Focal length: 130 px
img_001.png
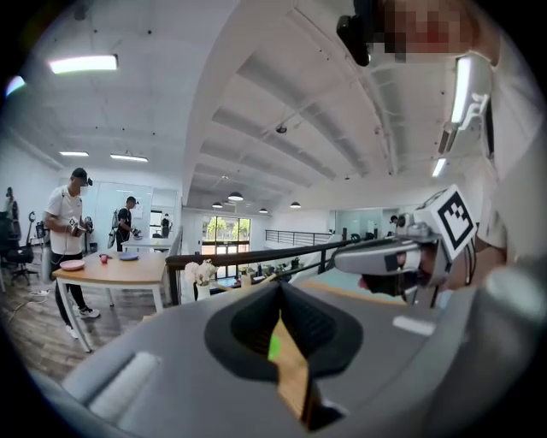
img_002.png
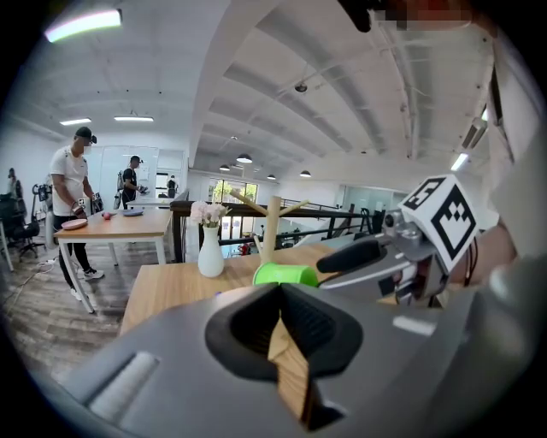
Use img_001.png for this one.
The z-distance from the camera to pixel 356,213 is 6.1 m.
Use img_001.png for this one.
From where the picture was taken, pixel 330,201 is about 5.9 m away.
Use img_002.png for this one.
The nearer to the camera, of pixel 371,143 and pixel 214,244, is pixel 214,244.
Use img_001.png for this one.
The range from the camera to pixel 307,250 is 1.3 m.
